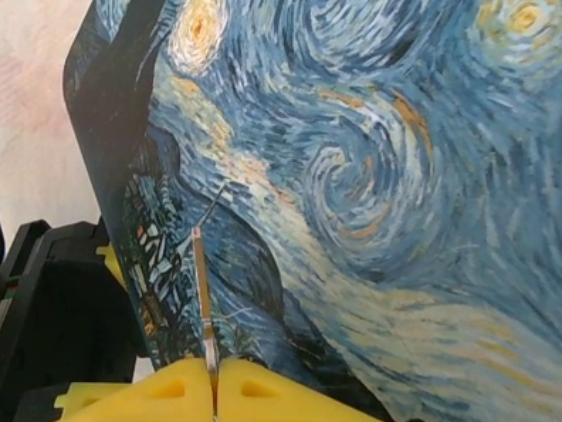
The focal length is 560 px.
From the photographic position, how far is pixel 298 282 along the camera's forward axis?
10.1 centimetres

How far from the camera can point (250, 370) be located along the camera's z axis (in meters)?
0.087

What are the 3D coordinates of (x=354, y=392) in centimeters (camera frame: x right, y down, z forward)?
(1.1, 2.8, 9.1)

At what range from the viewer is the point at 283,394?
0.263ft

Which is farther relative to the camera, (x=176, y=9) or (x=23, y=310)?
(x=23, y=310)

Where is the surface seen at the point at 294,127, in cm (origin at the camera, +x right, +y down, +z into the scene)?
(0.2, -1.6, 10.4)

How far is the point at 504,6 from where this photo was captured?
0.078m

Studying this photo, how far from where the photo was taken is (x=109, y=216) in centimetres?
15.2

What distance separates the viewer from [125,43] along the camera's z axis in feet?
0.491

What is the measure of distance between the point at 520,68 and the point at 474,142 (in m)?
0.011

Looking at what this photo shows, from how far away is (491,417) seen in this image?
3.00 inches

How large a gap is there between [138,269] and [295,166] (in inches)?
2.27

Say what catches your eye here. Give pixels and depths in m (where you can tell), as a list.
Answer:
- thin grey key [205, 300]
- box lid [398, 122]: 0.088 m

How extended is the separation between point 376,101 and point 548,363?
4.4 cm

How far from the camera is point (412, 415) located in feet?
0.275

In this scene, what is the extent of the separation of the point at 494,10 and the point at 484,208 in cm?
2.7

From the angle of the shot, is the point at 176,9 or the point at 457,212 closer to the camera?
the point at 457,212

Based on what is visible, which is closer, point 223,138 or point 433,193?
point 433,193
